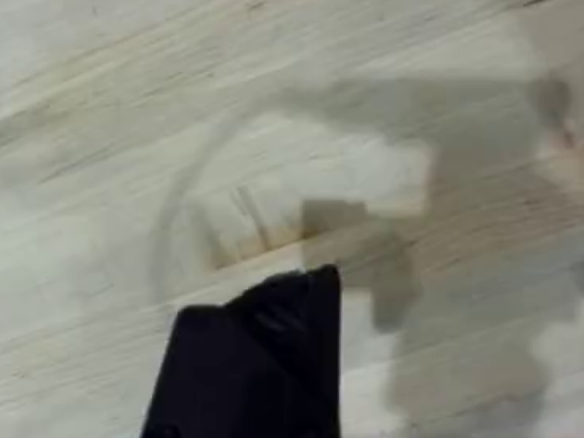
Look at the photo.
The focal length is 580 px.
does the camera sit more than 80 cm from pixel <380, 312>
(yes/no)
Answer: No
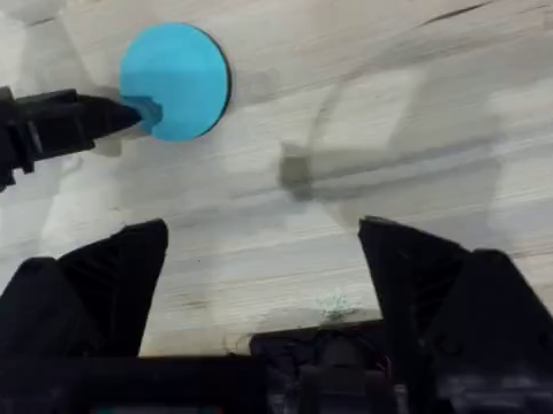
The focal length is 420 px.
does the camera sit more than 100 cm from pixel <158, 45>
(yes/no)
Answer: No
